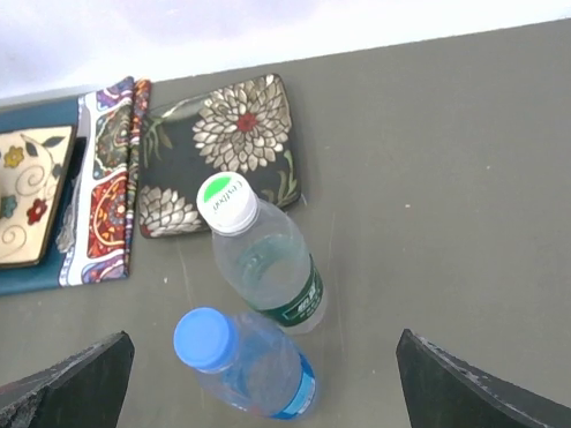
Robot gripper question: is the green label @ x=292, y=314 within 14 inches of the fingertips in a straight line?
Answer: yes
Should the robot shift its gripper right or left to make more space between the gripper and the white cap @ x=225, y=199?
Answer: right
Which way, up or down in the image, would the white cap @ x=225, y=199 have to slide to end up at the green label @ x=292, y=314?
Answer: down
